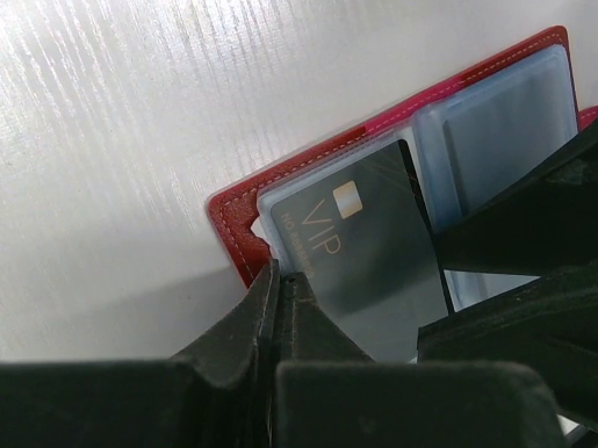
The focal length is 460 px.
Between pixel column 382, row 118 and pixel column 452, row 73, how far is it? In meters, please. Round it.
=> 0.03 m
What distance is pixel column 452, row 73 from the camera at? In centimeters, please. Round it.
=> 16 cm
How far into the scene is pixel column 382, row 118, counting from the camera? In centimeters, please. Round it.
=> 16 cm
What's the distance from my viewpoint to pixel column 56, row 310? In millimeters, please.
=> 129 mm
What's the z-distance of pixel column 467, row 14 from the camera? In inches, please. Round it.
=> 6 in
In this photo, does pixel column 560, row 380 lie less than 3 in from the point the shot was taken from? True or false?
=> False
